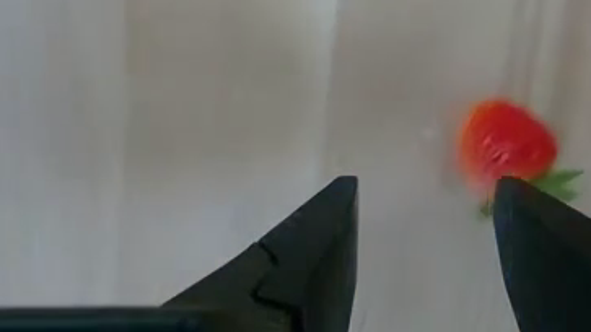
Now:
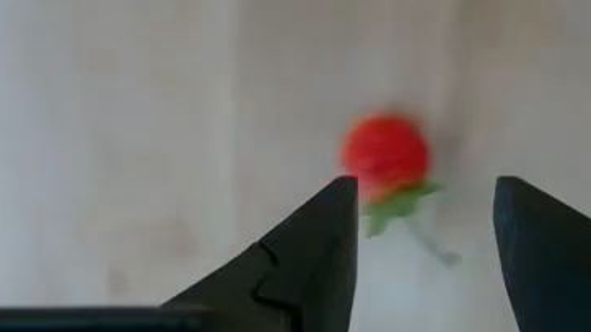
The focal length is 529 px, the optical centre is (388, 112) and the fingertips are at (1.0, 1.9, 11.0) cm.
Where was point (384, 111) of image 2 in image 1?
[498, 96]
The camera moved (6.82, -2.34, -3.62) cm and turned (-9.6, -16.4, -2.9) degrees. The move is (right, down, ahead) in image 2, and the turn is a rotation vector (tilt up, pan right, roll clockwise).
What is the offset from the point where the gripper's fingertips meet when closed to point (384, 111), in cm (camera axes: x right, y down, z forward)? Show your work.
Same point in image 1: (498, 96)
Lens distortion: small
With the camera's turn undone = (498, 96) rotated by (9.6, 16.4, 2.9) degrees = (679, 9)
Parallax in x = 679 − 384 = 295 px
Pixels from centre = 679 − 388 = 291 px
Depth = (focal length × move right − pixels from centre × move ahead) ÷ parallax = (529 × 6.82 − 291 × (-3.62)) ÷ 295 = (3607.78 − (-1053.42)) ÷ 295 = 4661.2 ÷ 295 = 15.8 cm
Right of the camera = (x − centre x) × depth ÷ focal length = (384 − 388) × 15.8 ÷ 529 = -0.1 cm
Down from the camera = (y − centre y) × depth ÷ focal length = (111 − 112) × 15.8 ÷ 529 = 0.0 cm
From the fingertips = (right, down, depth) − fingertips = (-0.1, 0.0, 15.8) − (1.0, 1.9, 11.0) = (-1.1, -1.9, 4.8) cm
Between the fingers? no
